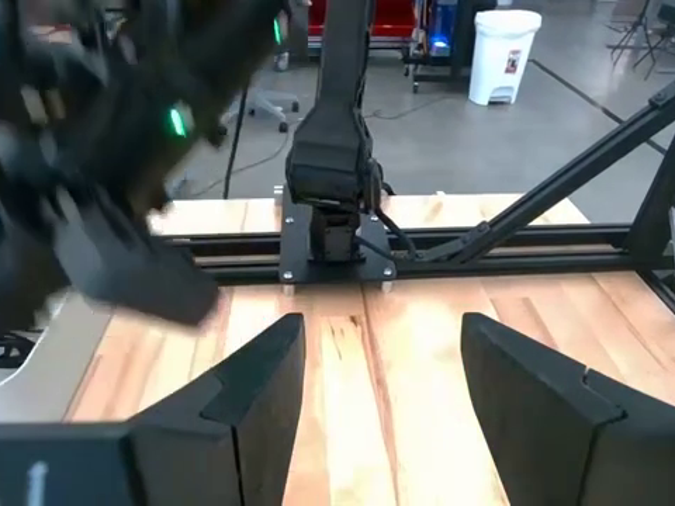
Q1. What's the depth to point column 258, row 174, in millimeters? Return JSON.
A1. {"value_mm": 2395}

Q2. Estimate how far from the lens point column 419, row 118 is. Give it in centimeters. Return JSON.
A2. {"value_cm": 312.6}

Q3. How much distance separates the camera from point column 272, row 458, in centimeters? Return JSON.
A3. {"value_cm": 7.6}

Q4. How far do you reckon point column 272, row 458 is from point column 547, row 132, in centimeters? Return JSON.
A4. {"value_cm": 333.5}

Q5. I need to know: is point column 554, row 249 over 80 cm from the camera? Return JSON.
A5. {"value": false}

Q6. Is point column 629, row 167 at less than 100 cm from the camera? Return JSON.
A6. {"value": false}

